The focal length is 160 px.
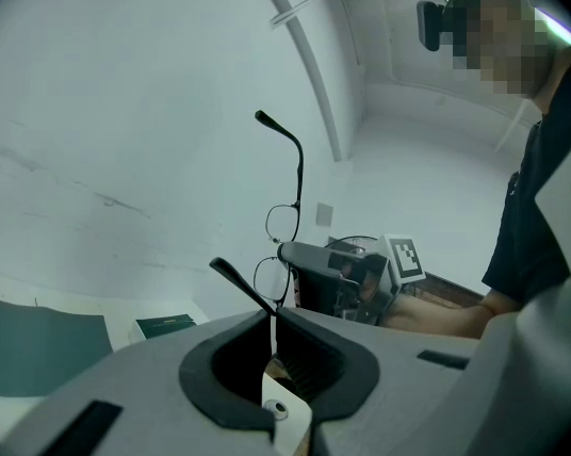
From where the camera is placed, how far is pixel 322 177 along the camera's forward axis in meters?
1.357

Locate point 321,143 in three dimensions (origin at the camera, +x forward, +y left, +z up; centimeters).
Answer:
(115.8, -28.3, 65.3)

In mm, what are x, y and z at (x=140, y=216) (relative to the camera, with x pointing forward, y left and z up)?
(352, 409, 33)

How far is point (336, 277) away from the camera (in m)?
0.179

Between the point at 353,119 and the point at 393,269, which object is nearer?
the point at 393,269

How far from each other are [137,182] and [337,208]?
1489mm

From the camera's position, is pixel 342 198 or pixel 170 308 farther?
pixel 342 198

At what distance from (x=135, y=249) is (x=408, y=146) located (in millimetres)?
2360

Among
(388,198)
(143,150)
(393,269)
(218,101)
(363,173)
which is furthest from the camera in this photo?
(363,173)

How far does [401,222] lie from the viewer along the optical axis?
129.4 centimetres

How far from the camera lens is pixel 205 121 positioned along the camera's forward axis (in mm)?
425

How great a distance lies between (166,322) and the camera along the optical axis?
0.986ft

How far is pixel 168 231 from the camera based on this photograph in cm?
44.0

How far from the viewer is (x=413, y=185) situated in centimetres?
134.6

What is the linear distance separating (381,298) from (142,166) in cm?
57.0

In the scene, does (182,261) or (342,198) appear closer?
(182,261)

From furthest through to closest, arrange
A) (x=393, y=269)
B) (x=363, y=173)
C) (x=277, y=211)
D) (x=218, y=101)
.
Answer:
(x=363, y=173) > (x=277, y=211) > (x=218, y=101) > (x=393, y=269)

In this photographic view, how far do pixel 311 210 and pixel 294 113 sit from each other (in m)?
0.781

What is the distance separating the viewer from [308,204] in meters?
1.280

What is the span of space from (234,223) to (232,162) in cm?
25.8

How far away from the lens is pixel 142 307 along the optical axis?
14.48 inches

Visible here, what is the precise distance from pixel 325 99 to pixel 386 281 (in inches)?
48.20

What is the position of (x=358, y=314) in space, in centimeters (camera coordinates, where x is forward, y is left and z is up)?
(16.8, -8.7, -10.1)
